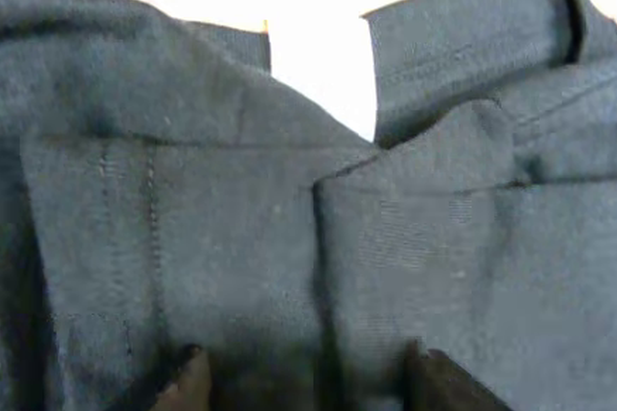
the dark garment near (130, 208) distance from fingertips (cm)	4.9
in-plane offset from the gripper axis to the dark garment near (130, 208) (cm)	3.3 left, 3.5 up
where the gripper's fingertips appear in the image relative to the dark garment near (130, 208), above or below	below
